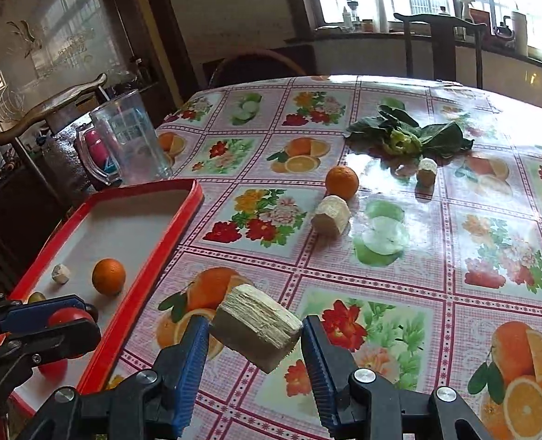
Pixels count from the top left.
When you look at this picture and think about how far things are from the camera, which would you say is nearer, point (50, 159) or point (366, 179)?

point (366, 179)

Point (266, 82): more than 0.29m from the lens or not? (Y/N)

Y

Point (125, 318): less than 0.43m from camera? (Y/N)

Y

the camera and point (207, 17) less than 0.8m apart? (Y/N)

N

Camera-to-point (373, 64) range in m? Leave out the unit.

1.311

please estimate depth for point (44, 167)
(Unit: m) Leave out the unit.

0.607

